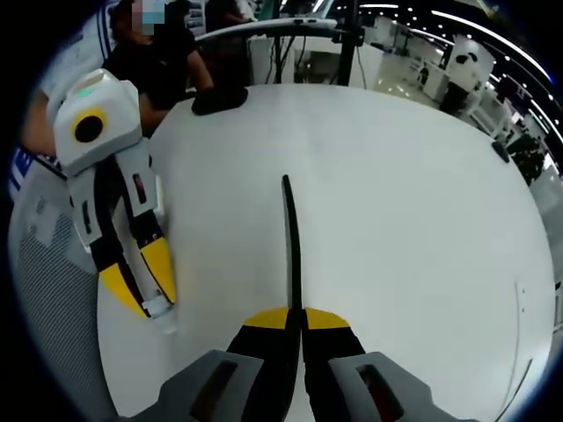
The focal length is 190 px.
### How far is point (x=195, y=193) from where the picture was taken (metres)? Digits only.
0.171

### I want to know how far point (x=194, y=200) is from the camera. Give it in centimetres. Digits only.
16.8

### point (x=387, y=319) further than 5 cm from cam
yep

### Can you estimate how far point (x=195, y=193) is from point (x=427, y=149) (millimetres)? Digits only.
325

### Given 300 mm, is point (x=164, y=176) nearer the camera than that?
yep

